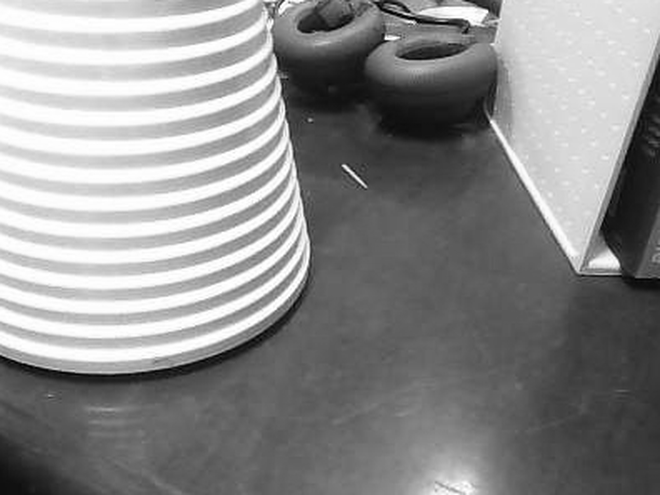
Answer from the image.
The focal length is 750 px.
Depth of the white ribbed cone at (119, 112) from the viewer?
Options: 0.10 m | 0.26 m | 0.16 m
0.26 m
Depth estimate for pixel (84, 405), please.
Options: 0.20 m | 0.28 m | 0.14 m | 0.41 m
0.28 m
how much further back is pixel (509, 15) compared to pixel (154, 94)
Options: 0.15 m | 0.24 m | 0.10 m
0.24 m
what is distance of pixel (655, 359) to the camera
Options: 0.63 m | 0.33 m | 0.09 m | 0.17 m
0.33 m
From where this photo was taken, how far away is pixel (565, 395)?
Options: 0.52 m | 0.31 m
0.31 m
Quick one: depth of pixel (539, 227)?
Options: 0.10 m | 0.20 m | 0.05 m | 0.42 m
0.42 m
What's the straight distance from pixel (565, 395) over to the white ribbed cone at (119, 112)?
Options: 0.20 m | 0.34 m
0.20 m
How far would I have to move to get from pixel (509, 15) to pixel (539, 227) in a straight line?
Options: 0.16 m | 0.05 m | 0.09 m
0.16 m
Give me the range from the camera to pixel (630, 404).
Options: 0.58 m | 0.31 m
0.31 m
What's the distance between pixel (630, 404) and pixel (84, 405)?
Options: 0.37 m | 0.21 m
0.21 m
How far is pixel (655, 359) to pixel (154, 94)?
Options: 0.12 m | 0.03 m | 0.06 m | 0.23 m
0.23 m
